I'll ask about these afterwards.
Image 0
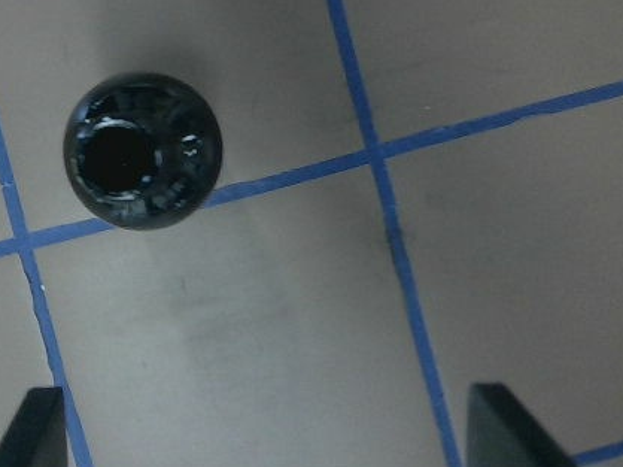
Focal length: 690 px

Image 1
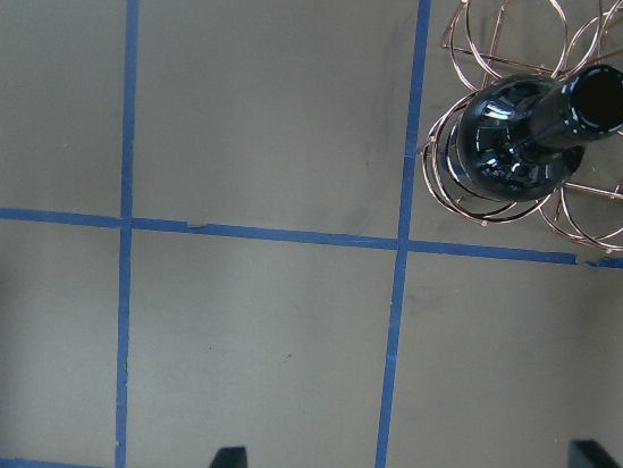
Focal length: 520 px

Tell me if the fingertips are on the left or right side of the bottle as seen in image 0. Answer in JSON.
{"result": "right"}
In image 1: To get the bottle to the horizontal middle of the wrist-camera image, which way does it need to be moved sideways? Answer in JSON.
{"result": "left"}
